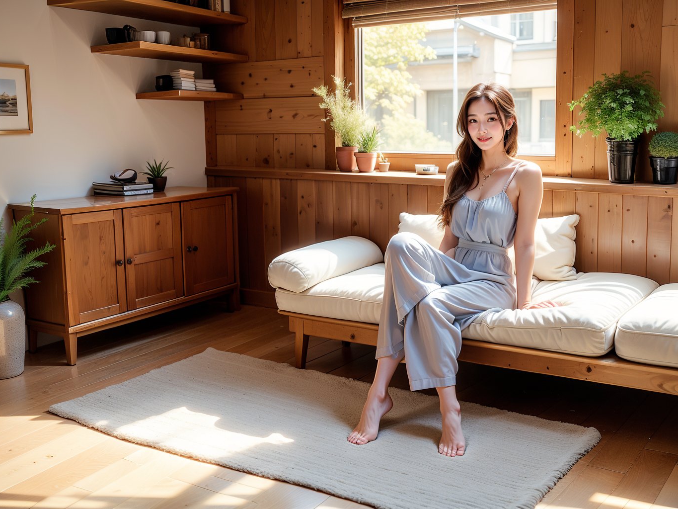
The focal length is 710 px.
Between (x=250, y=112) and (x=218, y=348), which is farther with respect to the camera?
(x=250, y=112)

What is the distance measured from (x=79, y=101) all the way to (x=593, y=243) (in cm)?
286

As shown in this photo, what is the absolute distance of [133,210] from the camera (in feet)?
12.5

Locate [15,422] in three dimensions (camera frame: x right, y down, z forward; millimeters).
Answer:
(-1318, 685, 2917)

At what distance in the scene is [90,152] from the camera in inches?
161

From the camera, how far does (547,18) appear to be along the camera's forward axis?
3.61 m

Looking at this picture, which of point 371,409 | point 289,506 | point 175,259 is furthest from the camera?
point 175,259

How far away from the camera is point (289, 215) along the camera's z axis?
4.52m

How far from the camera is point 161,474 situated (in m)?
2.47

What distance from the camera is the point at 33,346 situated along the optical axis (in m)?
3.82

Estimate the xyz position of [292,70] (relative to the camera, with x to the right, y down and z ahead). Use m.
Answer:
(-0.29, -1.15, 4.46)

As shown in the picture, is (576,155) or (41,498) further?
(576,155)

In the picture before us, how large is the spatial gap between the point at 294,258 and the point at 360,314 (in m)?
0.45

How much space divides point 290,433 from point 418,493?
655 mm

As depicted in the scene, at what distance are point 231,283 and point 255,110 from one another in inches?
44.7

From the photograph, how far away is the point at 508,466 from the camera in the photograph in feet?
7.97

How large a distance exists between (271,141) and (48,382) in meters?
2.06

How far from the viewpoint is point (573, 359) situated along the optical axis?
2.64 metres

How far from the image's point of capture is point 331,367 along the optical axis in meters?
3.55

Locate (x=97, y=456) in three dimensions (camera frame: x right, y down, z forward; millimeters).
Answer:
(-884, 738, 2613)

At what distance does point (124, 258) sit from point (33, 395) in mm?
874

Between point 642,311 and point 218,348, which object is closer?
point 642,311

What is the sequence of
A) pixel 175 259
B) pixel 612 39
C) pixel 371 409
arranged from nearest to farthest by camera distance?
pixel 371 409
pixel 612 39
pixel 175 259
